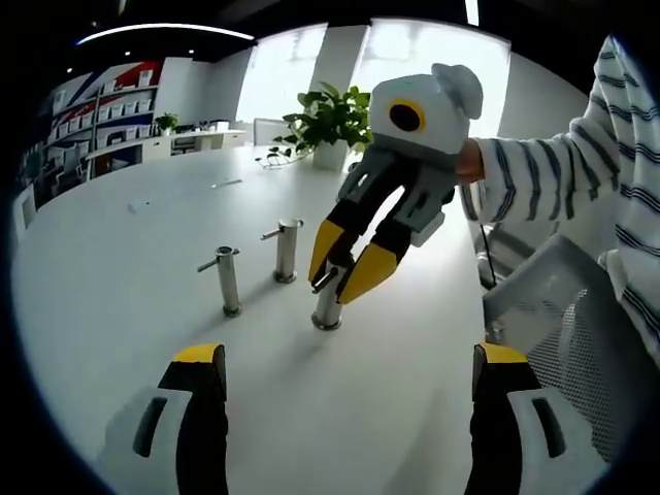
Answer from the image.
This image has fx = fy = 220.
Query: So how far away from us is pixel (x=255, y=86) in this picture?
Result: 282.1 centimetres, roughly.
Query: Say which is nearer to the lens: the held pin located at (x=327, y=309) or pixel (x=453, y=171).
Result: Pixel (x=453, y=171) is nearer the lens.
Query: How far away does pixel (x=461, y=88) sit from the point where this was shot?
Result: The camera is 10.3 centimetres from pixel (x=461, y=88).
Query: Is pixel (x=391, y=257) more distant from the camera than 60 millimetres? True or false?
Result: true
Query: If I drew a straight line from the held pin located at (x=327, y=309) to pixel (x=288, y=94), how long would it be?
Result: Straight line: 358.5 centimetres.
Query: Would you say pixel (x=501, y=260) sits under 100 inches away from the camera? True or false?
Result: true
